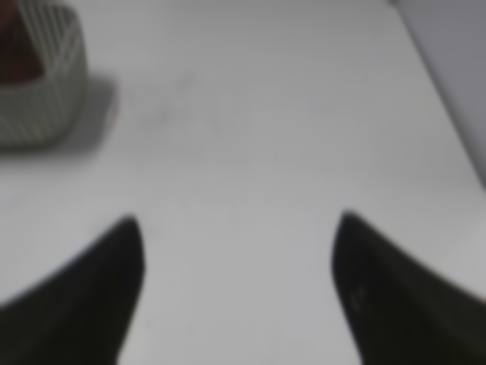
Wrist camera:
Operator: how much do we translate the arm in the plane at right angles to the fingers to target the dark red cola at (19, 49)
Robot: It needs 197 mm to the left and 30 mm up.
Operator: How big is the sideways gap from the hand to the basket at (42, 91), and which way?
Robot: Probably 172 mm to the left.
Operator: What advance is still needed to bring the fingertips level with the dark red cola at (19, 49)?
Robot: 262 mm from the fingertips.
